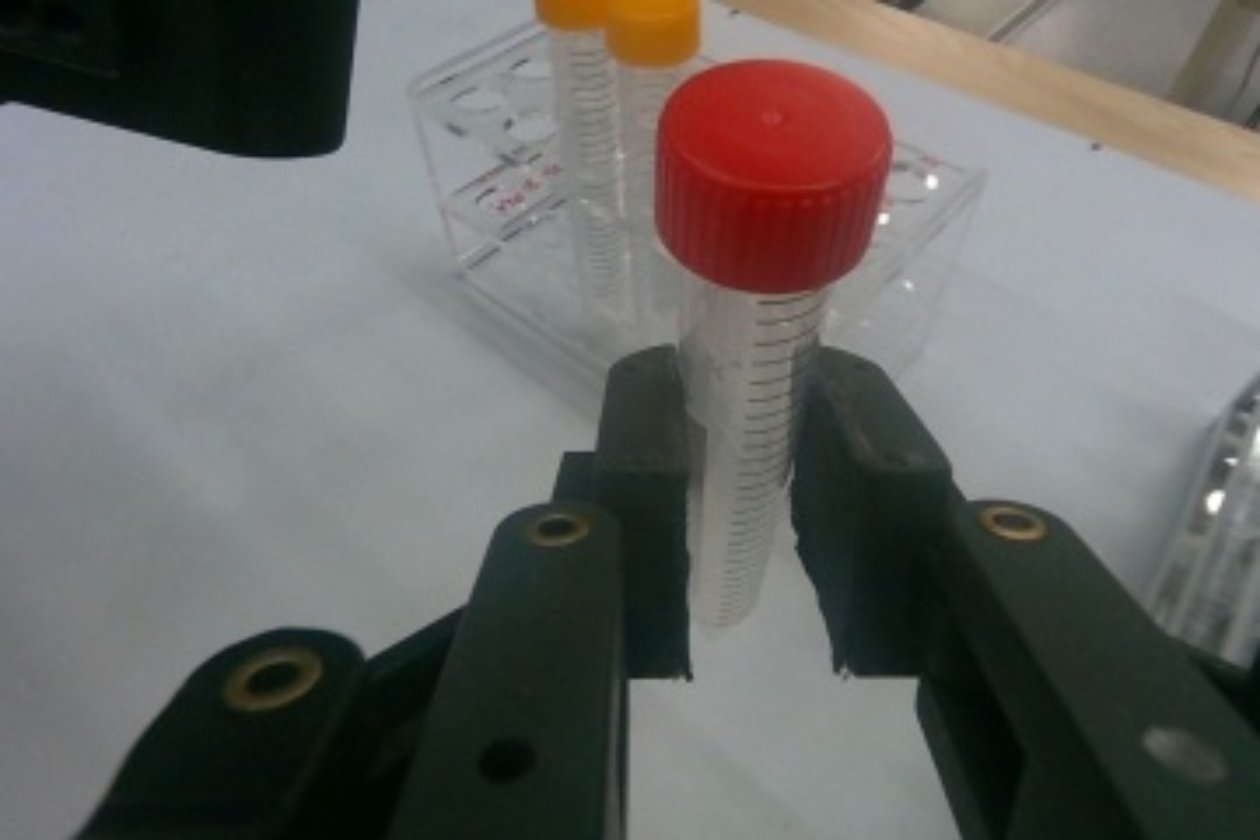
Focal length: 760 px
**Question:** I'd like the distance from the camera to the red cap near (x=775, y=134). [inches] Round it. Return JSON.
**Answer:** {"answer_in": 2}

